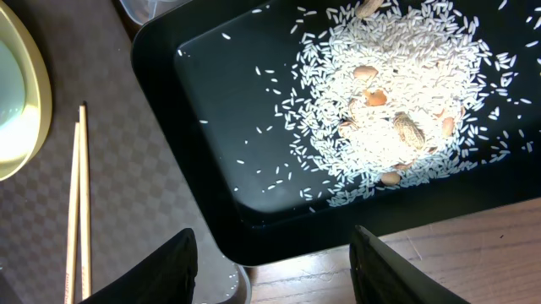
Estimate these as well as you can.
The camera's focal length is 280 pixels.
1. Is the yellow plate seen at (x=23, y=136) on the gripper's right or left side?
left
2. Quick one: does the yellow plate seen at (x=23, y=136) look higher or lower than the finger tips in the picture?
Higher
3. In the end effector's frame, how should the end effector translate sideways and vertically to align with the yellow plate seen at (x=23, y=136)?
Left by 23.2 cm, then down by 2.3 cm
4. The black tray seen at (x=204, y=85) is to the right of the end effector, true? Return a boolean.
False
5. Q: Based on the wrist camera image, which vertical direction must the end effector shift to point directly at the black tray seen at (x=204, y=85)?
up
